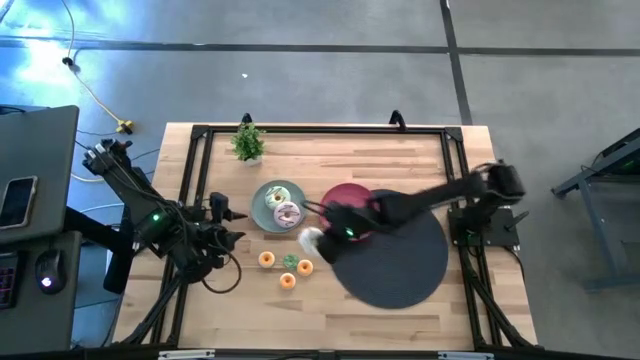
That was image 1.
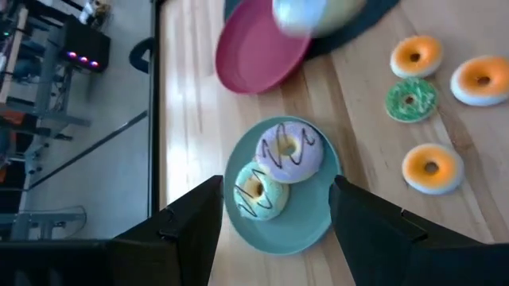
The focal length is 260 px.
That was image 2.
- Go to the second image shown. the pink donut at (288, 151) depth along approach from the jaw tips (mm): 207
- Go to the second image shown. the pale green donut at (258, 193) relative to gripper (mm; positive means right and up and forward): -8, -132, 221
